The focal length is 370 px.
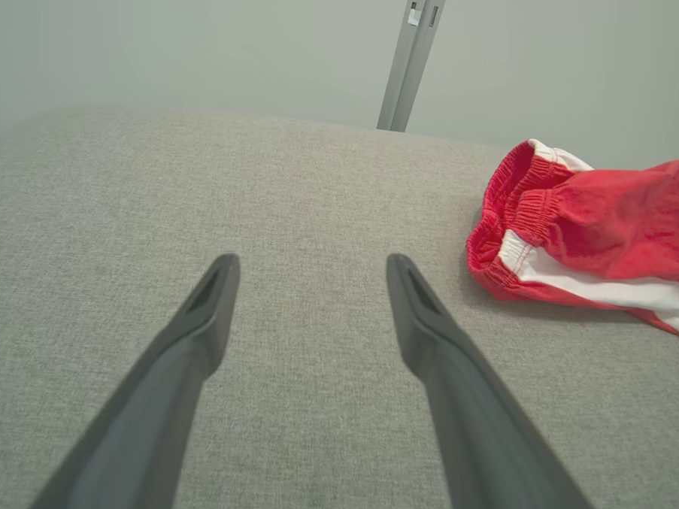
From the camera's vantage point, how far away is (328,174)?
357 millimetres

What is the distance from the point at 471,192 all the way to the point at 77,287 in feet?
1.135

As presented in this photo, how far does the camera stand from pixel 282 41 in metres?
0.696

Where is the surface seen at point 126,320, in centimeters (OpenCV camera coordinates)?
(-12.3, 3.8, 20.0)

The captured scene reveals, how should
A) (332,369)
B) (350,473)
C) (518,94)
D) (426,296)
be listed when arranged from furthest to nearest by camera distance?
(518,94) → (332,369) → (350,473) → (426,296)

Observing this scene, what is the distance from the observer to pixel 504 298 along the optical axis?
0.256 metres

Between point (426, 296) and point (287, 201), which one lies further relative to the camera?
point (287, 201)

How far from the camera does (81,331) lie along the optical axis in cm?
19.0

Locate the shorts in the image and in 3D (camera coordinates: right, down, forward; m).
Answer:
(613, 223), at (0.172, -0.020, 0.244)

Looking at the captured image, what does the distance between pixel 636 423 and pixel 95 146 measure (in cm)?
47.5

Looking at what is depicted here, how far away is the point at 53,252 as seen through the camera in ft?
0.728

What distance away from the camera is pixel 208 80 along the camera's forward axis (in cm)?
72.5

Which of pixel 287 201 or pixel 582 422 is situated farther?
pixel 287 201

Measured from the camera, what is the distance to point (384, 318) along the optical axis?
0.239 m

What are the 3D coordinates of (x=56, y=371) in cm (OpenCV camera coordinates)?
(-14.6, 6.1, 17.3)

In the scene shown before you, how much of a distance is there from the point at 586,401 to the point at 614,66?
871 millimetres

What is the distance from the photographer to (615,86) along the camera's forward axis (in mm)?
832

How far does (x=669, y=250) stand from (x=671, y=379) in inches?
3.66
